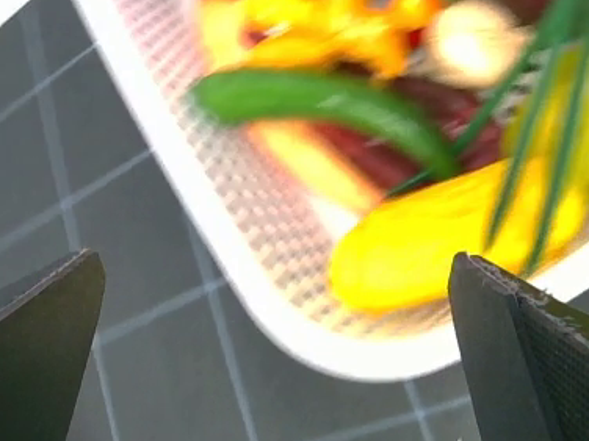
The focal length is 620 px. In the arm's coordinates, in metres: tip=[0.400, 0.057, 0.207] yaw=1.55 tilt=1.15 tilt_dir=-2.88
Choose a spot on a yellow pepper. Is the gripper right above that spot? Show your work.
Yellow pepper: at (392, 265)
Where the gripper would land: (427, 288)
Gap right in the image ≈ -0.014 m
Gap up in the image ≈ 0.011 m
Image right, in the arm's axes = (cos(yaw), sin(yaw)) = (cos(1.55), sin(1.55)) = (0.021, 1.000)
Image up, in the arm's axes = (-sin(yaw), cos(yaw)) = (-1.000, 0.021)
Move = gap right * image right + gap up * image up = -0.014 * (0.021, 1.000) + 0.011 * (-1.000, 0.021) = (-0.011, -0.014) m
Goal = tip + move = (0.400, 0.057) + (-0.011, -0.014) = (0.389, 0.043) m
Distance to move = sqrt((-0.011)^2 + (-0.014)^2) = 0.018 m
Lined up (within 0.02 m)? 0.018 < 0.02, so yes
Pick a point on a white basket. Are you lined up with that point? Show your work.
White basket: at (262, 227)
Where the gripper would land: (427, 288)
Gap right in the image ≈ -0.083 m
Gap up in the image ≈ 0.031 m
Image right, in the arm's axes = (cos(yaw), sin(yaw)) = (cos(1.55), sin(1.55)) = (0.021, 1.000)
Image up, in the arm's axes = (-sin(yaw), cos(yaw)) = (-1.000, 0.021)
Move = gap right * image right + gap up * image up = -0.083 * (0.021, 1.000) + 0.031 * (-1.000, 0.021) = (-0.033, -0.082) m
Goal = tip + move = (0.400, 0.057) + (-0.033, -0.082) = (0.367, -0.025) m
Distance to move = sqrt((-0.033)^2 + (-0.082)^2) = 0.088 m
Lined up (within 0.02 m)? 0.088 >= 0.02, so no
